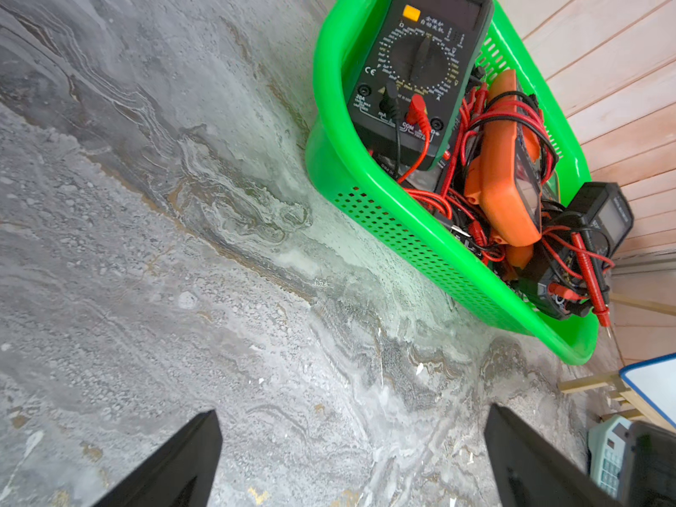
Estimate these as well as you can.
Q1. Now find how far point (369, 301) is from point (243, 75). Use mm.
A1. 200 millimetres

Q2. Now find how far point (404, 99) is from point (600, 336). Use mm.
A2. 664 millimetres

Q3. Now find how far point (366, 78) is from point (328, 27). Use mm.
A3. 50 millimetres

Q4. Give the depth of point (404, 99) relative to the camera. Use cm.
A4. 19.5 centimetres

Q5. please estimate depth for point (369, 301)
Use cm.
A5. 25.6 centimetres

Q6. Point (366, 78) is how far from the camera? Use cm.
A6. 19.7 centimetres

